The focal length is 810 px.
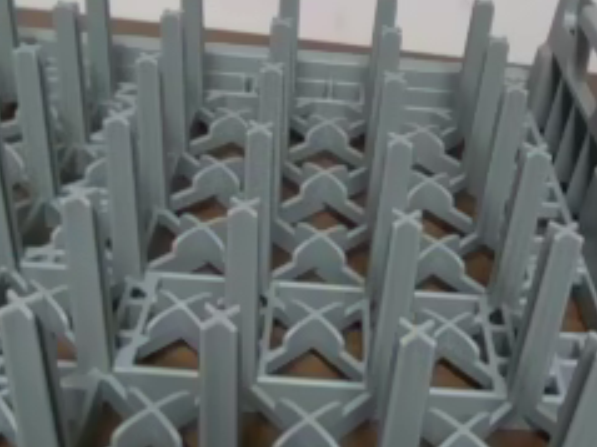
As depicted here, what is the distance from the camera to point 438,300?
0.35 meters

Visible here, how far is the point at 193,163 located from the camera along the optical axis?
43.4 cm

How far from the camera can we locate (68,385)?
0.30 meters

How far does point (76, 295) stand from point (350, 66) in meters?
0.28

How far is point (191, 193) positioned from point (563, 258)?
208 mm

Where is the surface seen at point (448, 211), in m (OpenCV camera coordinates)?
(0.076, -0.007, 0.407)

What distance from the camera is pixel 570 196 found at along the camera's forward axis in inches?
16.03

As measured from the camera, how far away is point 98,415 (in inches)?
11.93

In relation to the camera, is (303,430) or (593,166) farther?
(593,166)

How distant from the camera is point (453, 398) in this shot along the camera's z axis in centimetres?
30.5

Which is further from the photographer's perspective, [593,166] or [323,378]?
[593,166]

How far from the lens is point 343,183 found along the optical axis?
0.43 metres

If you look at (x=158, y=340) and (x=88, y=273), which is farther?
(x=158, y=340)

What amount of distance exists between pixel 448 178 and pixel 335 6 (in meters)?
0.22

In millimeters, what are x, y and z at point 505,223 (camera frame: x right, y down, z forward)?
(85, 0, 327)

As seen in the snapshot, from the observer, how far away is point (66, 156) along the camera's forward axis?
1.407ft

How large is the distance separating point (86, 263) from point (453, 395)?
14.2 centimetres

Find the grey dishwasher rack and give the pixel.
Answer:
(238, 308)
